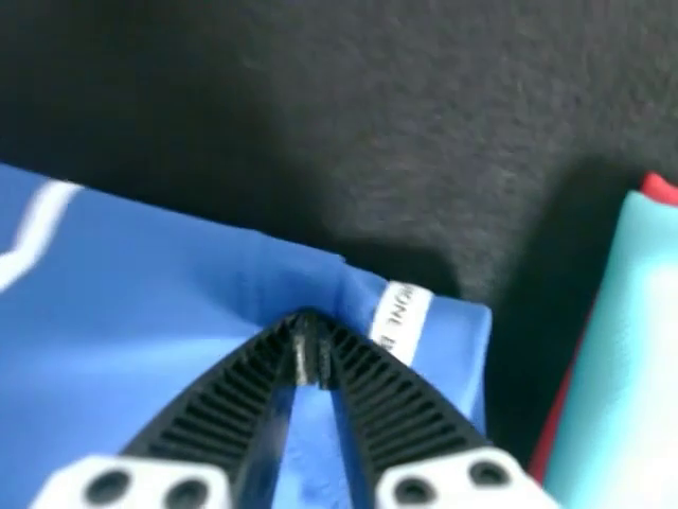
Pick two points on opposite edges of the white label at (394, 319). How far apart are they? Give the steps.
Physical size: about 1.3 cm
Edges: (374, 313), (421, 328)
Size in pixels = sqrt((421 - 374)^2 + (328 - 313)^2) = 49 px
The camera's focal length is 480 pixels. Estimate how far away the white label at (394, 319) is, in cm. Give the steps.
Depth = focal length * physical size / size in pixels = 480 * 1.3 / 49 = 12.7 cm
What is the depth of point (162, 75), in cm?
13.1
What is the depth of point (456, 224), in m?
0.14
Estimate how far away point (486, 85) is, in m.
0.14
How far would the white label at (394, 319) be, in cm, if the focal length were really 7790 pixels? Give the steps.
Depth = focal length * physical size / size in pixels = 7790 * 1.3 / 49 = 206.7 cm
